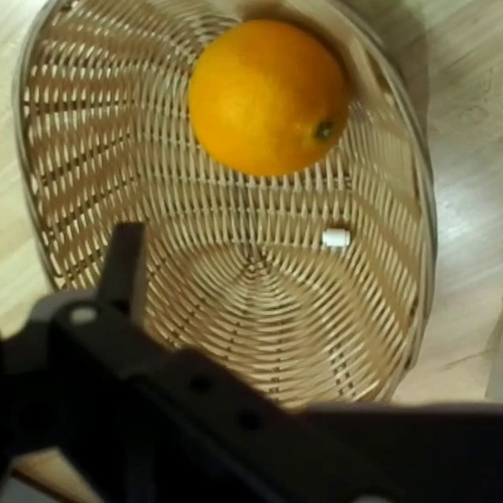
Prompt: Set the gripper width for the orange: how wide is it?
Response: about 6 cm

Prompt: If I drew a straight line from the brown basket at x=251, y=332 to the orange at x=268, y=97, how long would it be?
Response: about 15 cm

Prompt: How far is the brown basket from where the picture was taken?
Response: about 32 cm

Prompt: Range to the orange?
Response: about 22 cm

